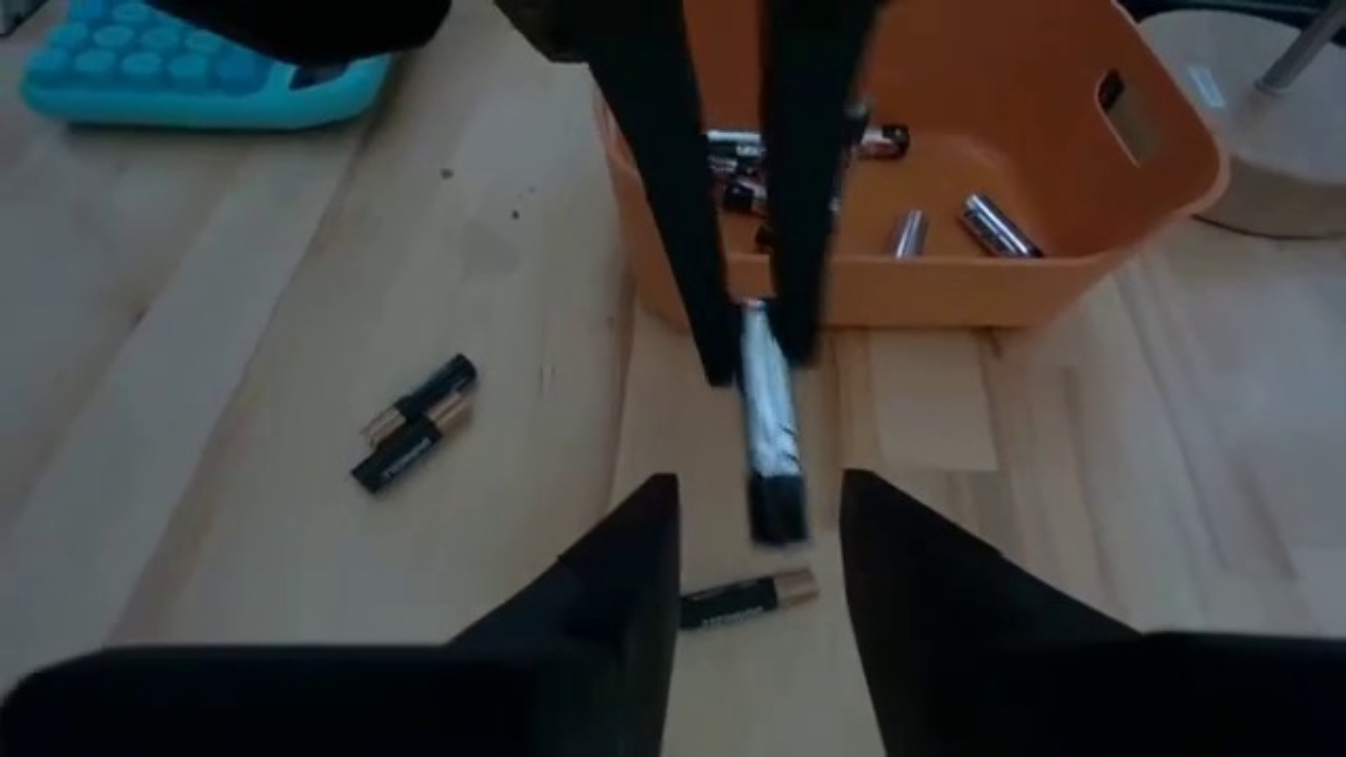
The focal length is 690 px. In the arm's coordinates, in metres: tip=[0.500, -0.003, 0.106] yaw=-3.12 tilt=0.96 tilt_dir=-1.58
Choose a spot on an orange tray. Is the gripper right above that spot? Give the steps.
Orange tray: at (949, 232)
Going straight down, the gripper lands at: (742, 502)
Error right in the image ≈ 0.114 m
Error up in the image ≈ 0.179 m
Image right, in the arm's axes = (cos(yaw), sin(yaw)) = (cos(-3.12), sin(-3.12)) = (-1.000, -0.022)
Image up, in the arm's axes = (-sin(yaw), cos(yaw)) = (0.022, -1.000)
Move = error right × image right + error up × image up = 0.114 × (-1.000, -0.022) + 0.179 × (0.022, -1.000) = (-0.110, -0.182) m
New position = tip + move = (0.500, -0.003) + (-0.110, -0.182) = (0.390, -0.185) m
Distance to move = √((-0.110)² + (-0.182)²) = 0.213 m
Lined up (within 0.02 m)? 0.213 ≥ 0.02, so no
